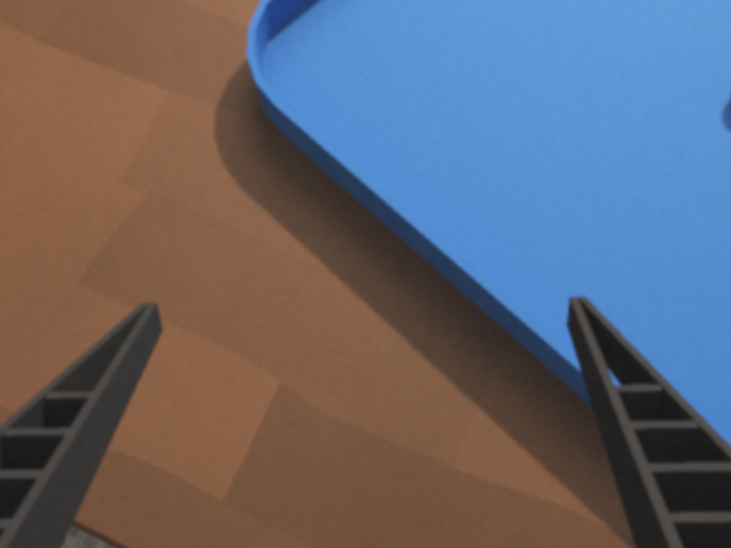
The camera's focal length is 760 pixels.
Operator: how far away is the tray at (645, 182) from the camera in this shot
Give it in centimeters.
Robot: 27.9
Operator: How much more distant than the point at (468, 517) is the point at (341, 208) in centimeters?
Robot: 4.0
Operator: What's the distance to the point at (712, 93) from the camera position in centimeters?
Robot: 29.2
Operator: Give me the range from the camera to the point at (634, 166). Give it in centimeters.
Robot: 28.1
